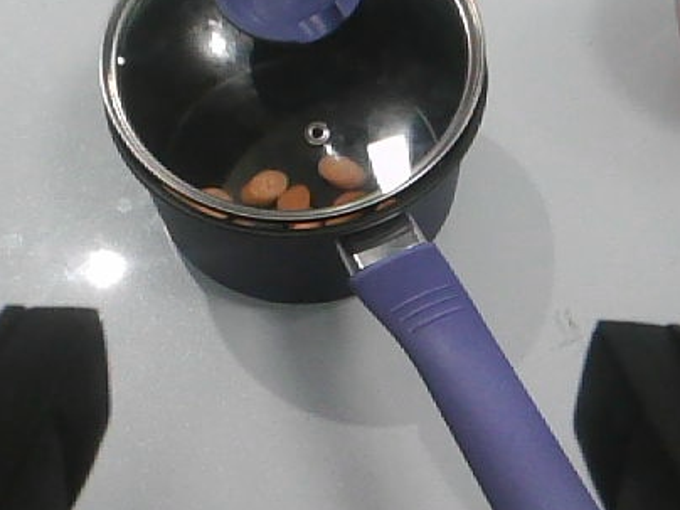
Seen from the camera, the point at x=83, y=132 lies at a depth of 18.0 in.
From the lens, the point at x=138, y=256 is about 16.6 in away.
Straight-line distance, the point at x=74, y=243 to the point at x=327, y=12: 7.5 in.
The point at x=27, y=241 sits 16.8 in from the camera.
By my estimate, the point at x=73, y=130 is 18.0 in from the camera.
